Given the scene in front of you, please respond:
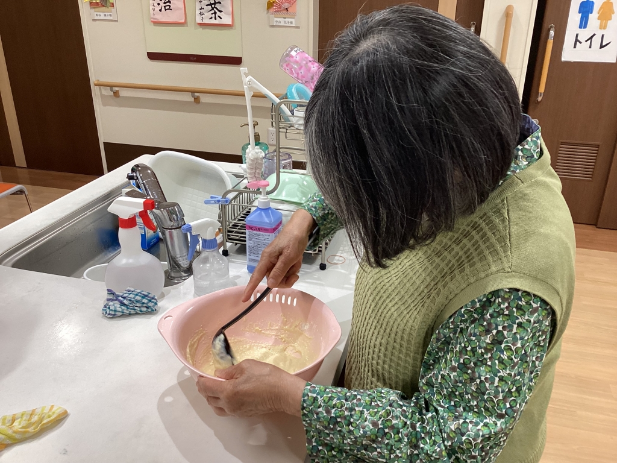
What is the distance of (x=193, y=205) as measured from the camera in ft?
5.62

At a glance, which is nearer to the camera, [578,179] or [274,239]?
[274,239]

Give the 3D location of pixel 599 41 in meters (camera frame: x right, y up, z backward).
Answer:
(1.79, 1.17, -2.94)

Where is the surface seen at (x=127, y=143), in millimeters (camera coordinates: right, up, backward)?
(-1482, 723, -3900)

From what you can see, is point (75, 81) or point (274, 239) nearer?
point (274, 239)

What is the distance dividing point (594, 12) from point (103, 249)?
306 cm

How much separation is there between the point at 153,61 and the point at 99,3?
0.56m

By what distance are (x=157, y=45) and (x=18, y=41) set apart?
1.28 m

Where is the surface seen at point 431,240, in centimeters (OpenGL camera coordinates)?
(16, -1, -60)

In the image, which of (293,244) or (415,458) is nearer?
(415,458)

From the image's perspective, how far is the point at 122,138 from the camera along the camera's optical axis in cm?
390

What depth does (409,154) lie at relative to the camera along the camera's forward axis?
530mm

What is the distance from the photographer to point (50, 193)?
12.4ft

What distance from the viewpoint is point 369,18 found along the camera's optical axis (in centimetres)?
60

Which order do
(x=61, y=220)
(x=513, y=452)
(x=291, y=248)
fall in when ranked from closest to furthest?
(x=513, y=452) < (x=291, y=248) < (x=61, y=220)

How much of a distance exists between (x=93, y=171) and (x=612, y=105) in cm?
399

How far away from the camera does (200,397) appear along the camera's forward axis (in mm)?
828

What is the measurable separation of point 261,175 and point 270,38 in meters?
2.22

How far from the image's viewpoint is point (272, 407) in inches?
27.3

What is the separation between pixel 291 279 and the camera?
0.99 metres

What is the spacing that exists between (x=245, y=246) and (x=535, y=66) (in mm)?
2652

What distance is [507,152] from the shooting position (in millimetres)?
564

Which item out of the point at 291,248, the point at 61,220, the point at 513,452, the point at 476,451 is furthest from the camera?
the point at 61,220
